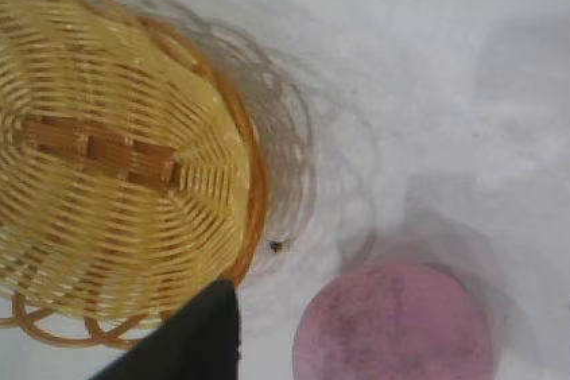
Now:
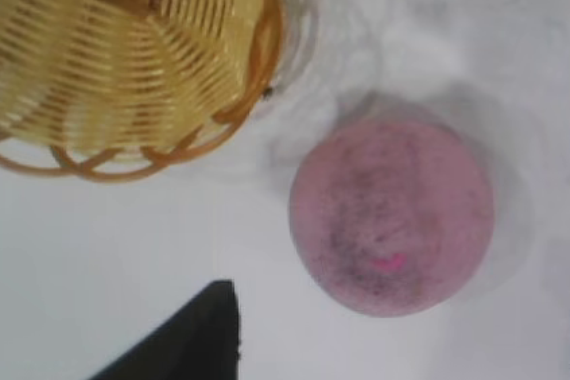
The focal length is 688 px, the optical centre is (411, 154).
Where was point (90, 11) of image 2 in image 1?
[123, 192]
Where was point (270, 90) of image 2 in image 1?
[279, 245]
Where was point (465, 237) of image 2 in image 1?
[455, 377]
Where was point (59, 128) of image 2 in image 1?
[94, 301]
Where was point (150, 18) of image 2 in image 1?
[171, 193]
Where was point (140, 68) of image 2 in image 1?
[165, 237]
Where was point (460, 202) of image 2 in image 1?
[445, 340]
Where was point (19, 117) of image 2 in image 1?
[61, 294]
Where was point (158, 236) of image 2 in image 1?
out of view
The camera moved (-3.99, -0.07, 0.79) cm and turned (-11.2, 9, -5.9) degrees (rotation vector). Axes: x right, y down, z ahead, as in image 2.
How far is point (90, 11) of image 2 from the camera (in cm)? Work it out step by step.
In image 1: (123, 192)
Lens distortion: small
Corrected for the turn = (123, 192) rotated by (11.2, -9, 5.9) degrees = (-15, 15)
Parallax in x = -15 - 90 = -105 px
Pixels from centre = -15 - 411 = -426 px
Depth = (focal length * move right - pixels from centre * move ahead) / parallax = (688 * (-3.99) - (-426) * 0.79) / (-105) = (-2745.12 - (-336.54)) / (-105) = -2408.58 / (-105) = 22.9 cm
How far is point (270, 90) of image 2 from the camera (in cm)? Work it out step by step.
In image 1: (279, 245)
Lens distortion: small
Corrected for the turn = (279, 245) rotated by (11.2, -9, 5.9) degrees = (161, 91)
Parallax in x = 161 - 270 = -109 px
Pixels from centre = 161 - 411 = -250 px
Depth = (focal length * move right - pixels from centre * move ahead) / parallax = (688 * (-3.99) - (-250) * 0.79) / (-109) = (-2745.12 - (-197.5)) / (-109) = -2547.62 / (-109) = 23.4 cm
